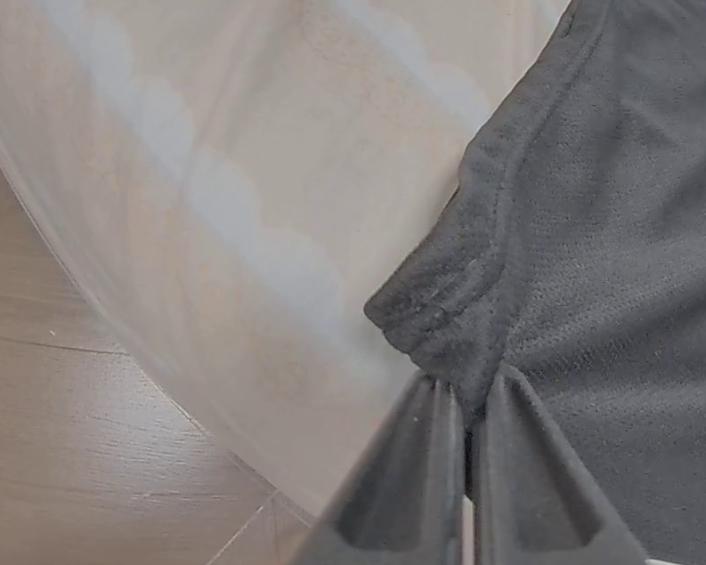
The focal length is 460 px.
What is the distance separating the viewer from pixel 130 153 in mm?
119

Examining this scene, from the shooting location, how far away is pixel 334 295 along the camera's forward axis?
4.71 inches

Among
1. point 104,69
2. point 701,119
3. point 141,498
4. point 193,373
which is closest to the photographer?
point 104,69

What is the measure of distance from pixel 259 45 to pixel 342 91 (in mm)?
28

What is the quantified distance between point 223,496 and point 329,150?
1.581 ft

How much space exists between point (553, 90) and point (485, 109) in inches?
1.26

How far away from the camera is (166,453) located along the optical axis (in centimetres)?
49.4

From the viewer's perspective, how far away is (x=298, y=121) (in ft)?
0.40

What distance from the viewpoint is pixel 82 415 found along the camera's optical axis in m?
0.47

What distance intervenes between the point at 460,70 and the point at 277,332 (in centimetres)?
10.0

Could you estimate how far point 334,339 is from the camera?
120mm

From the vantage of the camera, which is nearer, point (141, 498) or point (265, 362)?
point (265, 362)

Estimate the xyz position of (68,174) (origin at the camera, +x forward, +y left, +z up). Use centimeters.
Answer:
(13.2, 8.7, 2.7)

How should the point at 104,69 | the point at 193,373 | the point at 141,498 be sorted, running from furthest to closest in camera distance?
the point at 141,498, the point at 193,373, the point at 104,69

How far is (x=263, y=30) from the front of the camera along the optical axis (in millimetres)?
124

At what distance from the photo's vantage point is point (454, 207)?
12.7 centimetres

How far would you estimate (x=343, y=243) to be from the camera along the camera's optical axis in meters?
0.12

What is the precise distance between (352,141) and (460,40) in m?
0.06

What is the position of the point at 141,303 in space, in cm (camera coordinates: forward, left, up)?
(14.0, 6.2, -0.8)

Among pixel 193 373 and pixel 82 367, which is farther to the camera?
pixel 82 367

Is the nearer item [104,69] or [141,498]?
[104,69]

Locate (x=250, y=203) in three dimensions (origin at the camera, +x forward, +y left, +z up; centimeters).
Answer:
(11.8, 2.6, 1.9)

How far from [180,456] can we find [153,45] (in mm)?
469
